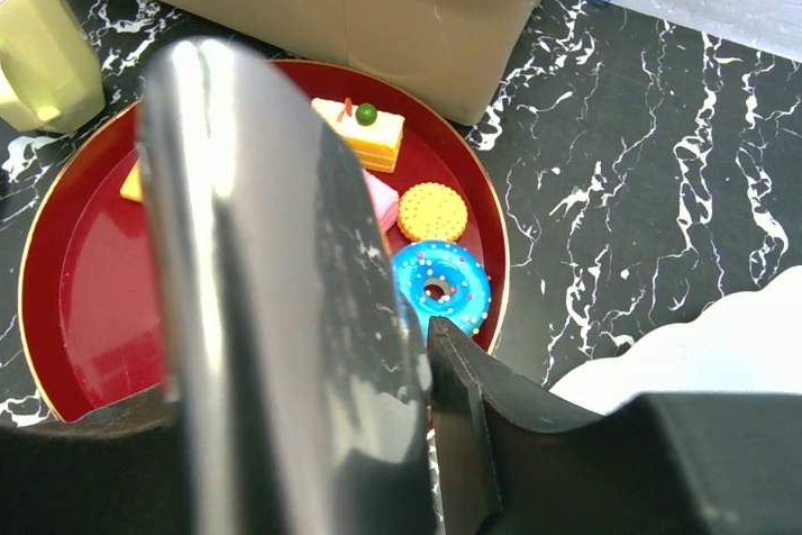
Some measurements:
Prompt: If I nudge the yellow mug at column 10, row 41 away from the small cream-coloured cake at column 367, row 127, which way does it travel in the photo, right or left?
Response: Left.

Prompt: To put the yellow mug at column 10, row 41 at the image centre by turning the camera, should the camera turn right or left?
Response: Left.

